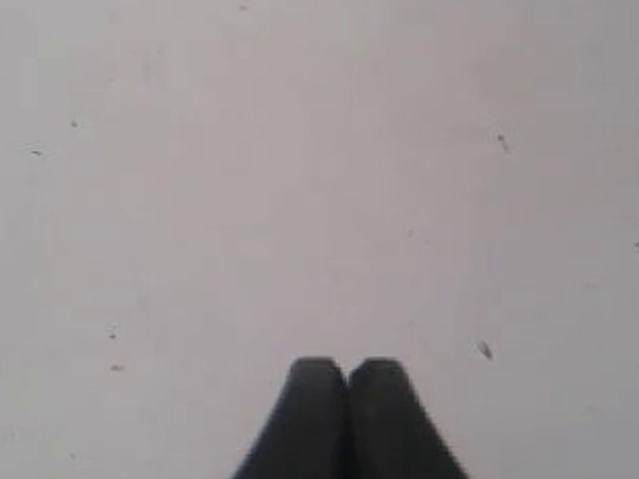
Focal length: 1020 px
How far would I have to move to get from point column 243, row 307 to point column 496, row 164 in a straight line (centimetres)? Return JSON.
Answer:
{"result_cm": 9.1}
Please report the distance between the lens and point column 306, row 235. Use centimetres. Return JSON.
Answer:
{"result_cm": 28.2}
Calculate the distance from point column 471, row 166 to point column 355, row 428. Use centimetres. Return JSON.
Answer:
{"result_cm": 21.1}
